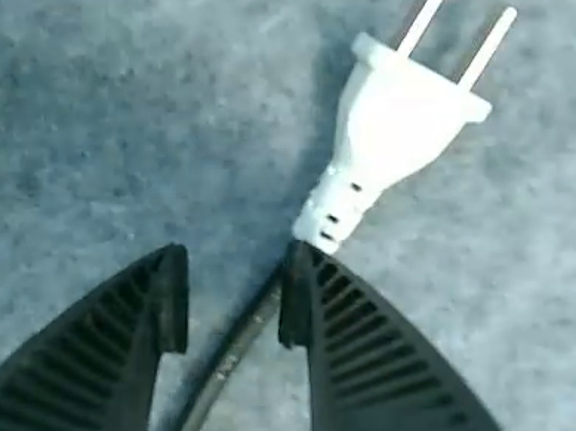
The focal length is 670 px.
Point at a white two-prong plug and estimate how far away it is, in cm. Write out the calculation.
Pixel: (397, 122)
Endpoints: (354, 66), (434, 157)
Apparent size = √((434 - 354)² + (157 - 66)²) = 121 px
Real size ≈ 2.1 cm
Depth = focal length · real size / apparent size = 670 · 2.1 / 121 = 11.6 cm
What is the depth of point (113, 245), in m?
0.135
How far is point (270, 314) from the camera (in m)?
0.132
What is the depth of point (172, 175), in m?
0.132
